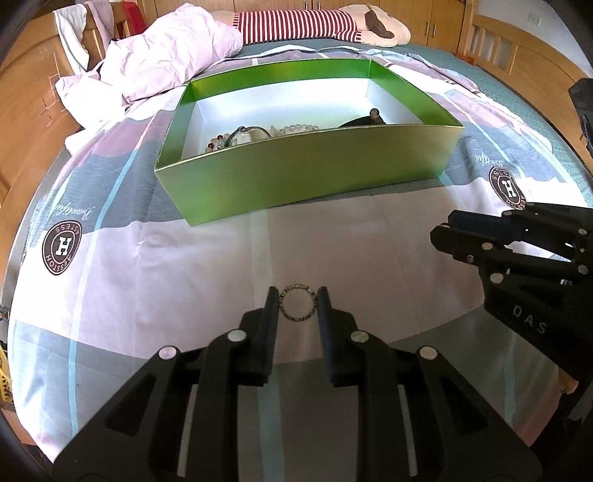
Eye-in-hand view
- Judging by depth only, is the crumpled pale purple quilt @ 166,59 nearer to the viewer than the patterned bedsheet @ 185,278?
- nope
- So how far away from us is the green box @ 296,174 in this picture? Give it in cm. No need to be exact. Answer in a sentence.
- From the viewpoint of this photo, the green box @ 296,174 is 17 centimetres away.
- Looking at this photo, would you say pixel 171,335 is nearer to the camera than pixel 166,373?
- nope
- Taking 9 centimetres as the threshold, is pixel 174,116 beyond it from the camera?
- yep
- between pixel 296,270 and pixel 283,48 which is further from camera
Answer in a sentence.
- Between pixel 296,270 and pixel 283,48, the one lying at greater depth is pixel 283,48.
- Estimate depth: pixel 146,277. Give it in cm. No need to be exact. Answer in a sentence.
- Looking through the camera, pixel 146,277 is about 17 centimetres away.
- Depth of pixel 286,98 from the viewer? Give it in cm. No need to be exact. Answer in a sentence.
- In this image, the depth of pixel 286,98 is roughly 30 centimetres.
